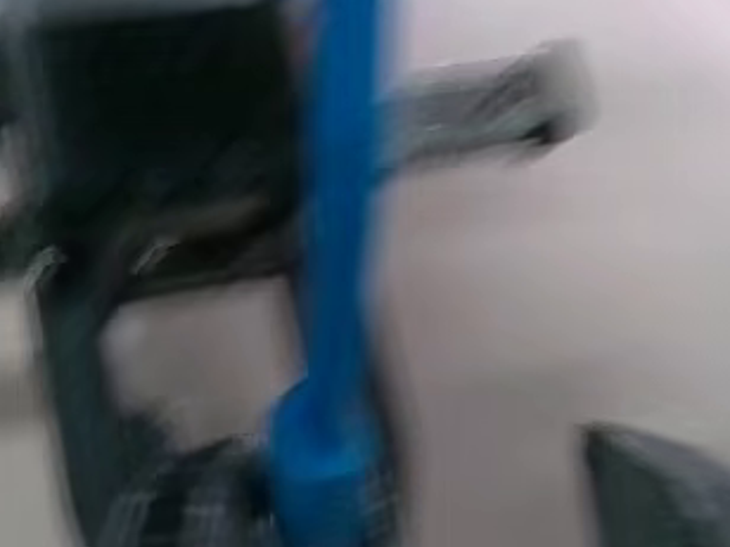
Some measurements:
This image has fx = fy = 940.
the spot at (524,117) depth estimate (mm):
162
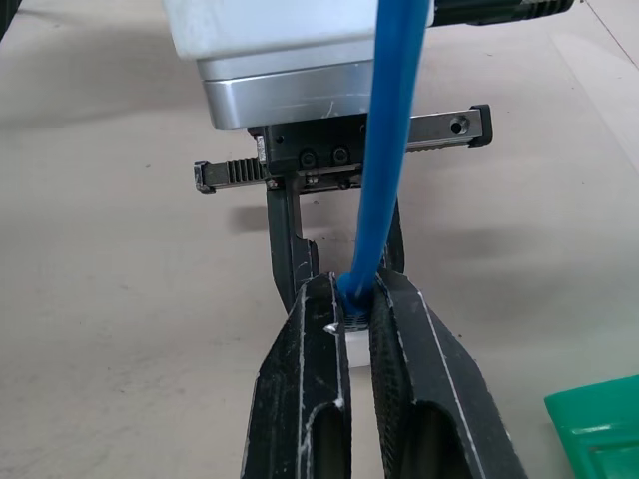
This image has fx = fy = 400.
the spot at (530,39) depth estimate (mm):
253
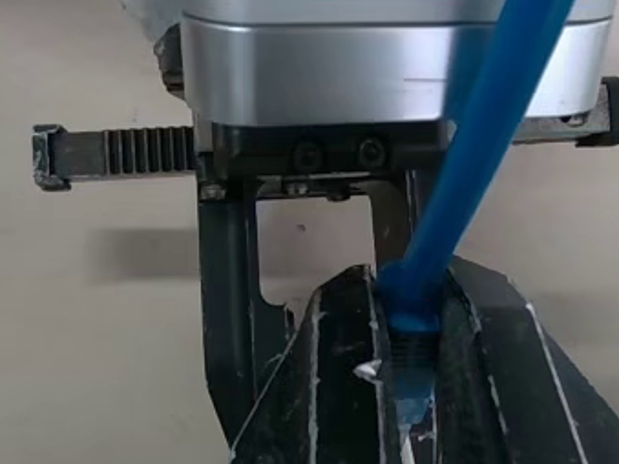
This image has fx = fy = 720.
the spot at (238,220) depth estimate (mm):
122
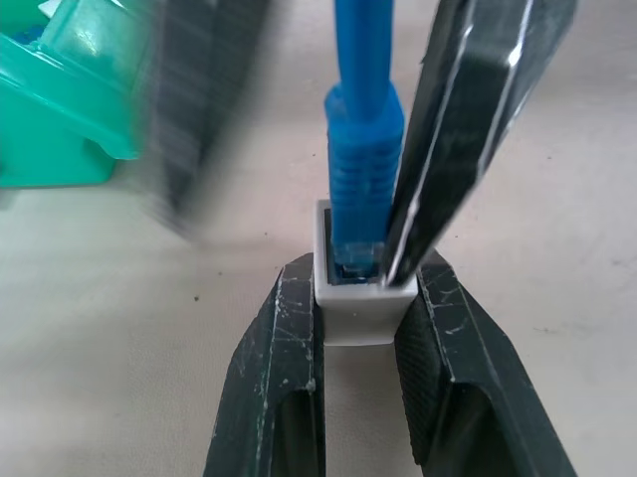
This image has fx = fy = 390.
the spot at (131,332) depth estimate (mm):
105
